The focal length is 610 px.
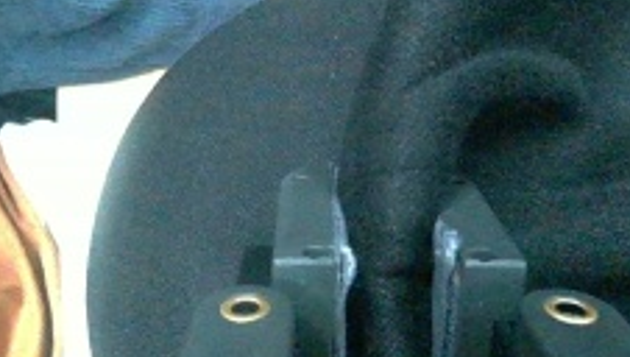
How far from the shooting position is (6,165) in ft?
1.375

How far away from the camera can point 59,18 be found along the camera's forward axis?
0.353 metres

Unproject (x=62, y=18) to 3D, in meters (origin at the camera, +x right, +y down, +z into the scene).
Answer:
(-0.147, -0.094, 0.353)

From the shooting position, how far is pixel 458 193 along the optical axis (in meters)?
0.098

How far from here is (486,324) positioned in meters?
0.079

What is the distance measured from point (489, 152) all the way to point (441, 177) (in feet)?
0.137

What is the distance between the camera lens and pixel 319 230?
0.289 feet

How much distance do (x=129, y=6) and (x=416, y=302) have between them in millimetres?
329

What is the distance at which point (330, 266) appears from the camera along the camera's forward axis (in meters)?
0.081

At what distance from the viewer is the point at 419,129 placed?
0.098 meters

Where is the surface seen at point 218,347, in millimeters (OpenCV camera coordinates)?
(-11, 19, 67)

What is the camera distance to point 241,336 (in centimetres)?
6.9

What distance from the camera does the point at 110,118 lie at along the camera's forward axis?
1.363 ft

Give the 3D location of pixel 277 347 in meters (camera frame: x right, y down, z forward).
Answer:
(-0.004, 0.019, 0.068)
